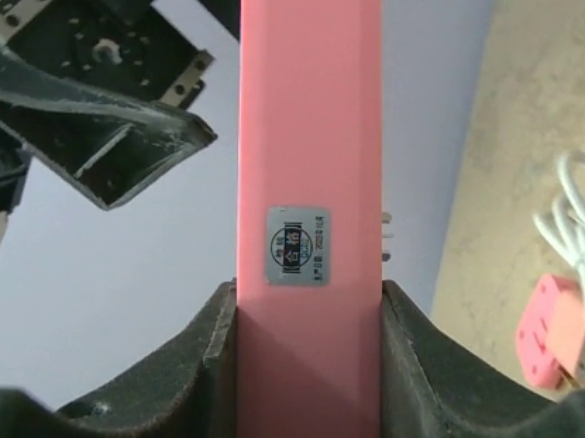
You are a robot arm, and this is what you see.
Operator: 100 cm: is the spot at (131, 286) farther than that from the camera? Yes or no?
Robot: No.
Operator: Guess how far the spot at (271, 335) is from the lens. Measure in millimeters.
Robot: 118 mm.
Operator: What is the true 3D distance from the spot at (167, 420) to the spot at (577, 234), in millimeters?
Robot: 327 mm.
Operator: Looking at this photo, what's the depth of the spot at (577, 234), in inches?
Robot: 13.5 in.
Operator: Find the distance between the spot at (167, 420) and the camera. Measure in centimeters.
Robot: 6.7 cm.
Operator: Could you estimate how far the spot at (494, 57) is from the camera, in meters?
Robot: 0.689 m.
